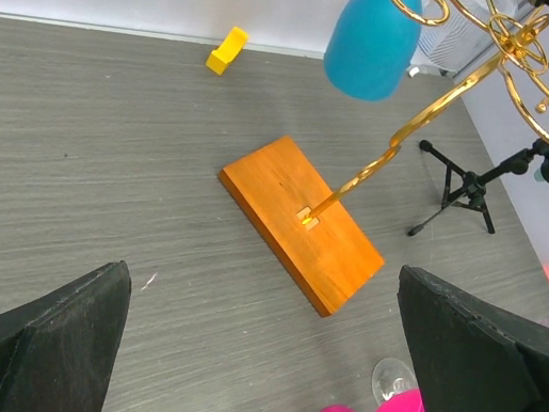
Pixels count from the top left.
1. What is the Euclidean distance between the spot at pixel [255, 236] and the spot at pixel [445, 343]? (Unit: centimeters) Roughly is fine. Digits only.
44
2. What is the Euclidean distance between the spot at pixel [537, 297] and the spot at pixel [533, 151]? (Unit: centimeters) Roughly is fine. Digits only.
28
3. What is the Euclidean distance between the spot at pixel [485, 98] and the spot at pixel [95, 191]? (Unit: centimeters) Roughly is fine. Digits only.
75
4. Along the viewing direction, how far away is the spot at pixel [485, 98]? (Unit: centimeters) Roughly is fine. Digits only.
90
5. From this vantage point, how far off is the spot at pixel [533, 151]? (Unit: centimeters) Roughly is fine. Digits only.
60
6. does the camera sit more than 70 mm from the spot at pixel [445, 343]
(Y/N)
Y
